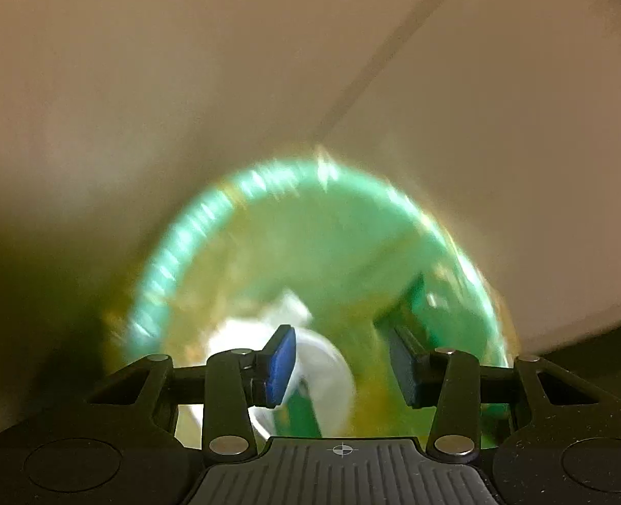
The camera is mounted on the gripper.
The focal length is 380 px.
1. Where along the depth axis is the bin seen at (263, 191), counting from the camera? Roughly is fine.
259 mm.
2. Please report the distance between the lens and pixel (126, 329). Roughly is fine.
181 mm.
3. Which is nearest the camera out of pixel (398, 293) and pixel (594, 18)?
Pixel (594, 18).
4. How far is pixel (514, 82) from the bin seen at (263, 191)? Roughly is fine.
190 mm.
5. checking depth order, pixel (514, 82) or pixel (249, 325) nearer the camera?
Pixel (514, 82).
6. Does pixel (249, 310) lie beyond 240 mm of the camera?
Yes.
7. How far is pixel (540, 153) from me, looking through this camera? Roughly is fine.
241 mm.
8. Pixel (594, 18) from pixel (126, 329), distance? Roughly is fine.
328 mm.
